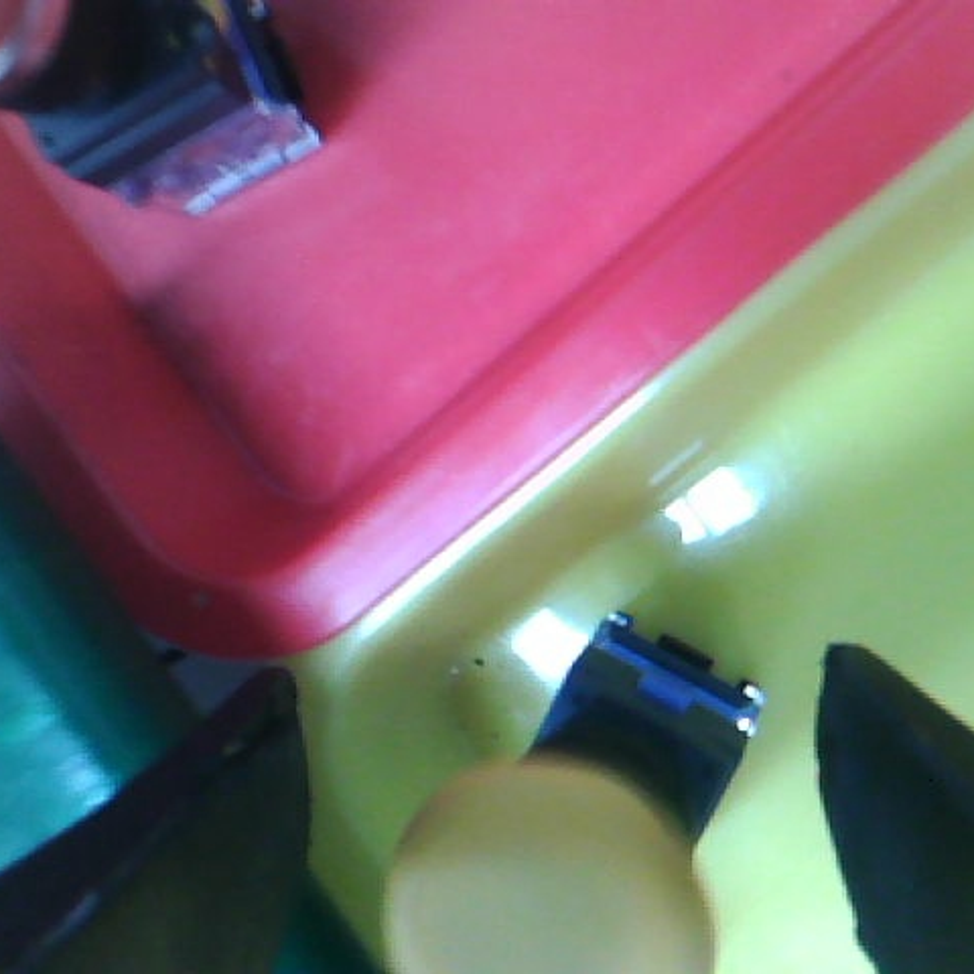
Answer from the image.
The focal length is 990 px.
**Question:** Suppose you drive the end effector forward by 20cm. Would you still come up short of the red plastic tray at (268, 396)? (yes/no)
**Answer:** no

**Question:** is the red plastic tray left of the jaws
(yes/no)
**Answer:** yes

